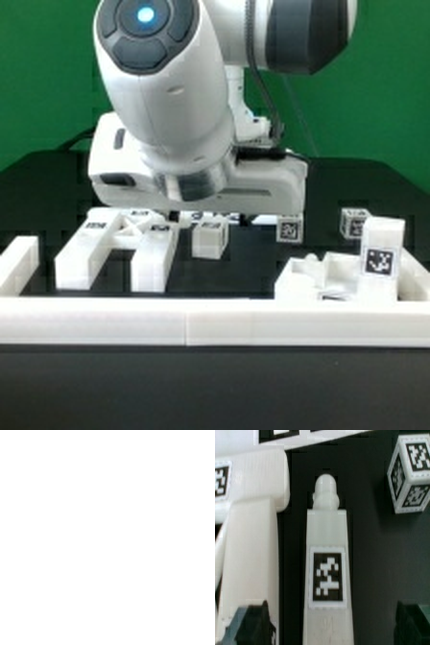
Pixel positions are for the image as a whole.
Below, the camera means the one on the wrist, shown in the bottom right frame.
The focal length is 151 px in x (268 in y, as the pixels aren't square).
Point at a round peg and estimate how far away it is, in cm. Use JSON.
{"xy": [326, 489], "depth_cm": 12.8}
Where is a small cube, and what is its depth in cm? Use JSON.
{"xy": [412, 473], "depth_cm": 13.0}
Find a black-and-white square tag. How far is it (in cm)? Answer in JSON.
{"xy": [328, 576], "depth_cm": 10.1}
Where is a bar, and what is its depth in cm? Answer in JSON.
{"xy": [328, 545], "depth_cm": 10.8}
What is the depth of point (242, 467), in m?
0.140
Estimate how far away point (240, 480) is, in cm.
13.6
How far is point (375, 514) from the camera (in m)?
0.154
